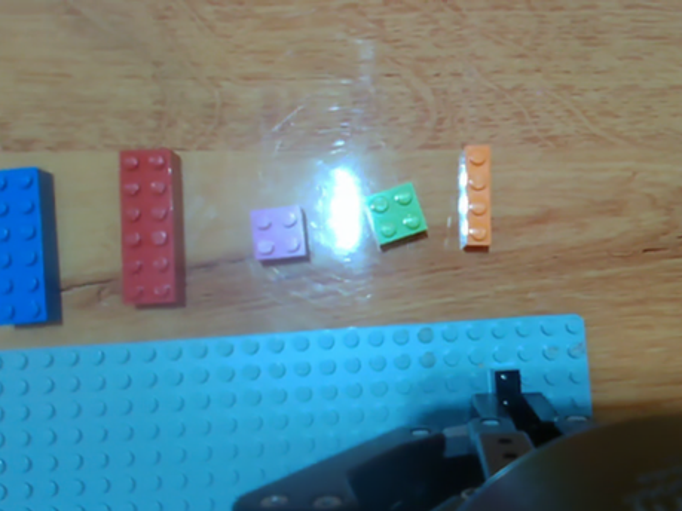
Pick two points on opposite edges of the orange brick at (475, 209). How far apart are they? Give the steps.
True span ~ 3.2 cm
Edges: (475, 146), (475, 245)
Apparent span = 245 - 146 = 99 px
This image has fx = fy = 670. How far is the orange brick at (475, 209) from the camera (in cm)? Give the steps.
Distance = focal length * true span / apparent span = 670 * 3.2 / 99 = 21.7 cm
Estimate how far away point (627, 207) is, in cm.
22.1
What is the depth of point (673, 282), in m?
0.22
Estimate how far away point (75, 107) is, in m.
0.22
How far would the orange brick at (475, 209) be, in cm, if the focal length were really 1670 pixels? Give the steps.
Distance = focal length * true span / apparent span = 1670 * 3.2 / 99 = 54.0 cm
